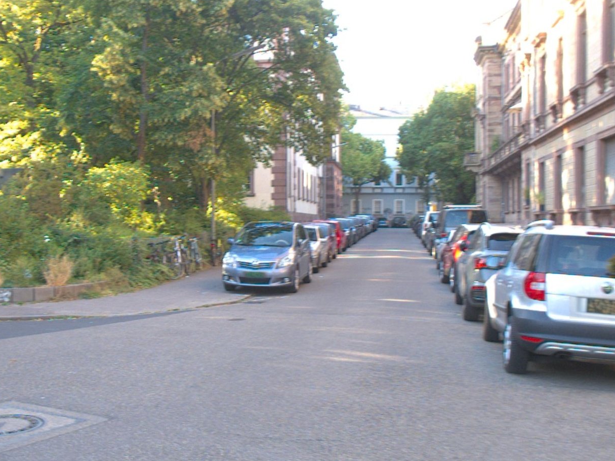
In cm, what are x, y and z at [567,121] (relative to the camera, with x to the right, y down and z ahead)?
(1023, -411, 3309)

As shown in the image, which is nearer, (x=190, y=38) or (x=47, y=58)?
(x=190, y=38)

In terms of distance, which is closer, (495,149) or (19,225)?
(19,225)

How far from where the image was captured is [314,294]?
19.3 m

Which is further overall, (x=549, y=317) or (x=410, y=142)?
(x=410, y=142)

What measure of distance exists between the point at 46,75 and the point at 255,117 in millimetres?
22317

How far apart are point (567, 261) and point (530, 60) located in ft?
98.8

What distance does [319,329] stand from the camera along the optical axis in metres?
12.6

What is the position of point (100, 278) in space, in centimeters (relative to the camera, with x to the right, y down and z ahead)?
(-451, 99, 1755)

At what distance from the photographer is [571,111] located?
28.7 metres

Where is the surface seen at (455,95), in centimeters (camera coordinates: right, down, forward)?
(1245, -1081, 6991)

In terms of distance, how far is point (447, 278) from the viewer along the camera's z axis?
22.2 metres

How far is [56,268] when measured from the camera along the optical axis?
1652cm

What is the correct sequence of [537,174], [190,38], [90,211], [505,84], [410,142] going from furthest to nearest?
[410,142], [505,84], [537,174], [190,38], [90,211]

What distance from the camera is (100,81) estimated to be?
2626cm

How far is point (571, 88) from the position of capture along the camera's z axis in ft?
94.6

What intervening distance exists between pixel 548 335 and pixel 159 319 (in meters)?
7.46

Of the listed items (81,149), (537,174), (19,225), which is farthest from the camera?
(537,174)

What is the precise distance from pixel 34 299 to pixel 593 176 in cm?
1741

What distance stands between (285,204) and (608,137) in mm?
30147

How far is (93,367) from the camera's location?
923 centimetres

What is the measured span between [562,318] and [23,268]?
11223 mm

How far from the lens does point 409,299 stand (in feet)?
59.2
